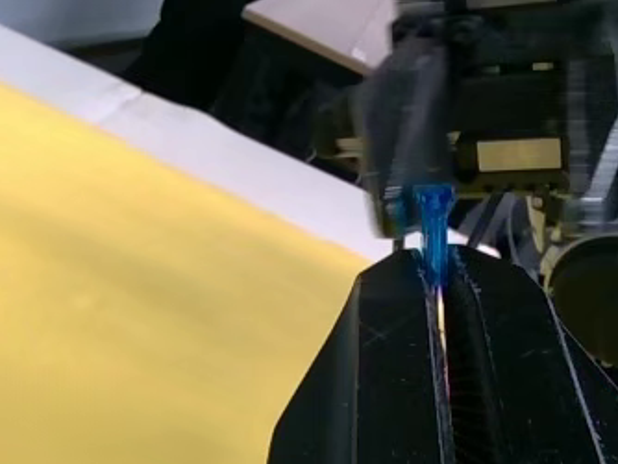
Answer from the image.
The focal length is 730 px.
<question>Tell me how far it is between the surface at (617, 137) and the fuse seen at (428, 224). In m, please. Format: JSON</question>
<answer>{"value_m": 0.078}</answer>
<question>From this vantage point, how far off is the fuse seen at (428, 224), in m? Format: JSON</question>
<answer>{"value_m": 0.099}</answer>
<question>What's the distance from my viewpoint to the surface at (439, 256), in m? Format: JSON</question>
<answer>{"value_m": 0.089}</answer>
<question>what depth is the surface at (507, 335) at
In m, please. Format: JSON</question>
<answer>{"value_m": 0.071}</answer>
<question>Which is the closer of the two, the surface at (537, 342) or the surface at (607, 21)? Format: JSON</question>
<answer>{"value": "surface at (537, 342)"}</answer>
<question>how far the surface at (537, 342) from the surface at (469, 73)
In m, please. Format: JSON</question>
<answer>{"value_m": 0.100}</answer>
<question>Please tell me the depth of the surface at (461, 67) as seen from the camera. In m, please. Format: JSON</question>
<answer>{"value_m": 0.158}</answer>
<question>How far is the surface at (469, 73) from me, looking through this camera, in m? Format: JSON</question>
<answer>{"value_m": 0.158}</answer>
